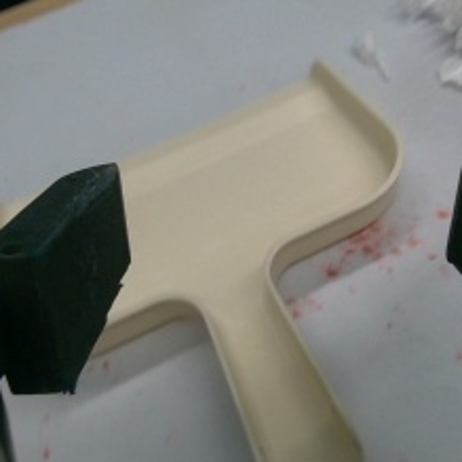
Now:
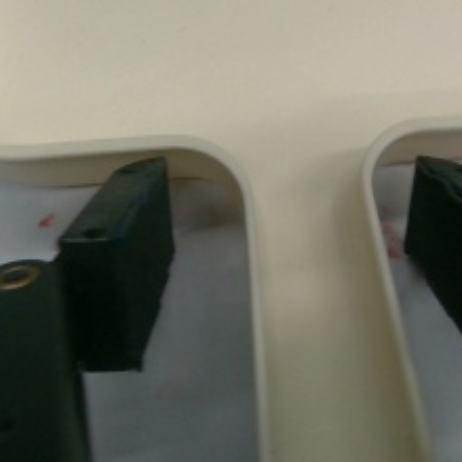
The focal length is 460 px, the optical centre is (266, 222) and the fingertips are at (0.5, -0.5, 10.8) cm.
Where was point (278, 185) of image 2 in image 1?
[222, 303]
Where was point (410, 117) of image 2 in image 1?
[288, 230]
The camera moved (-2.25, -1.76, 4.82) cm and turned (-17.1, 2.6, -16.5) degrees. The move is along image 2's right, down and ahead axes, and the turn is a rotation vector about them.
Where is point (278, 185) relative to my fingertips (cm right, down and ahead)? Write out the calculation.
Same point in image 1: (222, 303)
Lens distortion: small
Corrected for the turn = (222, 303) rotated by (17.1, -2.6, 16.5) degrees = (200, 148)
Shift in x = 200 - 278 = -78 px
Pixels from centre = 200 - 266 = -66 px
Depth = (focal length * move right - pixels from centre * move ahead) / shift = (460 * (-2.25) - (-66) * 4.82) / (-78) = (-1035 - (-318.12)) / (-78) = -716.88 / (-78) = 9.2 cm
Right of the camera = (x - centre x) * depth / focal length = (278 - 266) * 9.2 / 460 = 0.2 cm
Down from the camera = (y - centre y) * depth / focal length = (185 - 222) * 9.2 / 460 = -0.7 cm
Offset = (right, down, depth) - fingertips = (0.2, -0.7, 9.2) - (0.5, -0.5, 10.8) = (-0.3, -0.2, -1.6) cm
Is that point where the fingertips would close? yes
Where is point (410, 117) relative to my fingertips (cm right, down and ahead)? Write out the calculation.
Same point in image 1: (288, 230)
Lens distortion: small
Corrected for the turn = (288, 230) rotated by (17.1, -2.6, 16.5) degrees = (285, 94)
Shift in x = 285 - 410 = -125 px
Pixels from centre = 285 - 266 = 19 px
Depth = (focal length * move right - pixels from centre * move ahead) / shift = (460 * (-2.25) - 19 * 4.82) / (-125) = (-1035 - 91.58) / (-125) = -1126.58 / (-125) = 9.0 cm
Right of the camera = (x - centre x) * depth / focal length = (410 - 266) * 9.0 / 460 = 2.8 cm
Down from the camera = (y - centre y) * depth / focal length = (117 - 222) * 9.0 / 460 = -2.1 cm
Offset = (right, down, depth) - fingertips = (2.8, -2.1, 9.0) - (0.5, -0.5, 10.8) = (2.3, -1.6, -1.8) cm
Is that point where the fingertips would close? no
